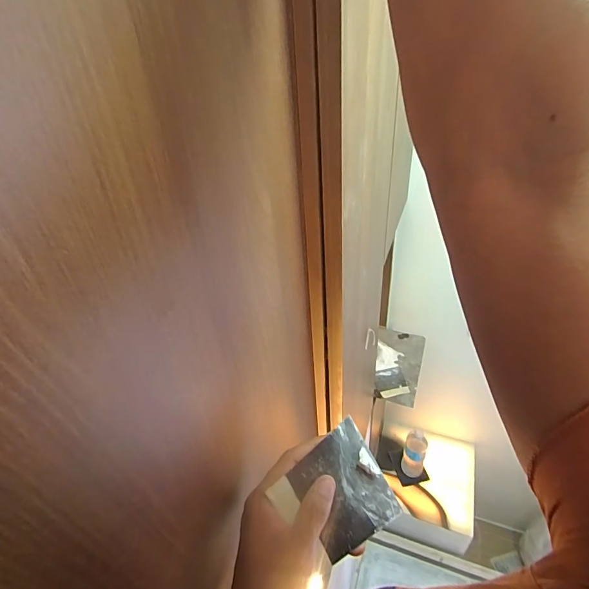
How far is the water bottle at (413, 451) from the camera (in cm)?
146.0
